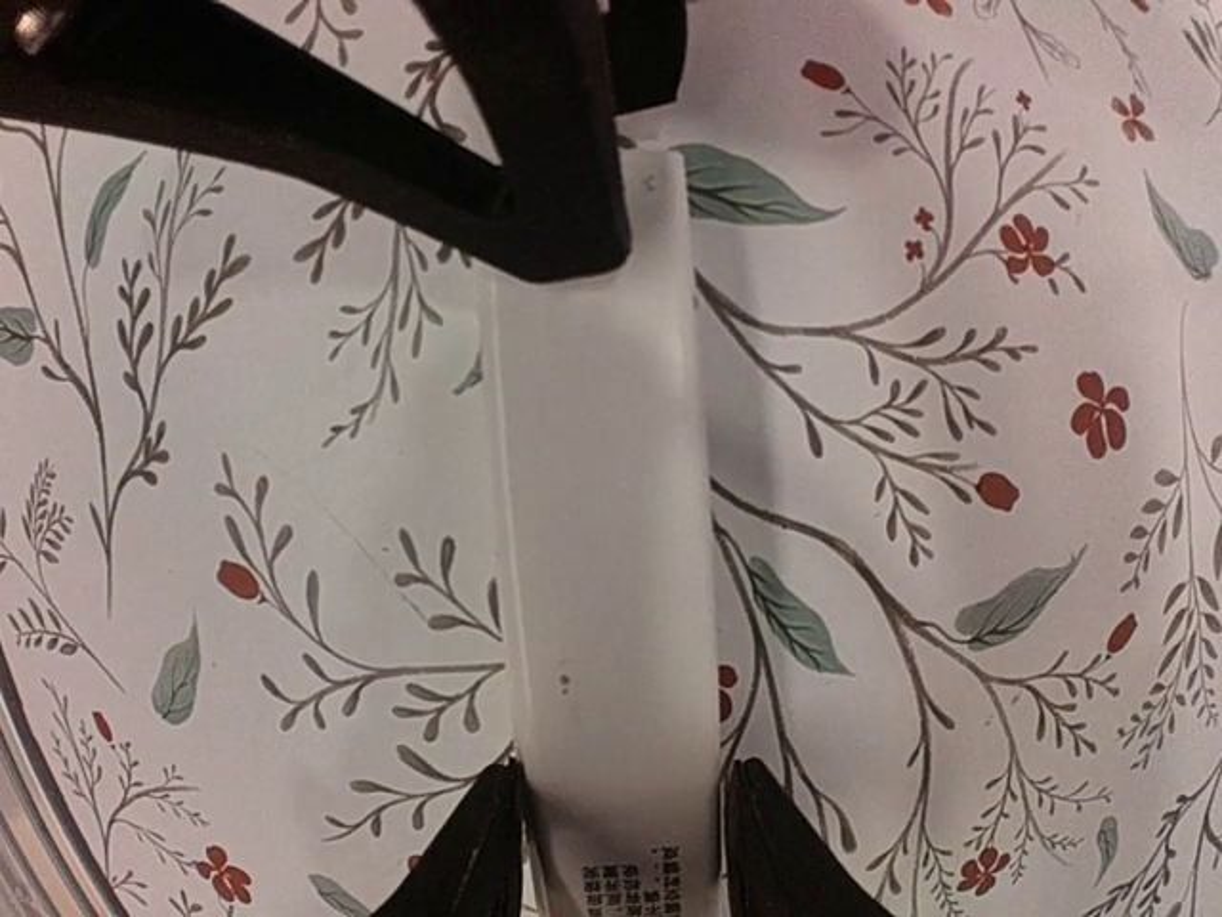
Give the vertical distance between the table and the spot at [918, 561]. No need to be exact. approx. 0 centimetres
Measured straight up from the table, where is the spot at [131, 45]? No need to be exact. approx. 7 centimetres
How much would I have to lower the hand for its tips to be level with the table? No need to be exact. approx. 2 centimetres
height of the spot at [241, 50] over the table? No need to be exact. approx. 6 centimetres
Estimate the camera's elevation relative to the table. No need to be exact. approx. 11 centimetres
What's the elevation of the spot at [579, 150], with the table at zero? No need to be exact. approx. 5 centimetres
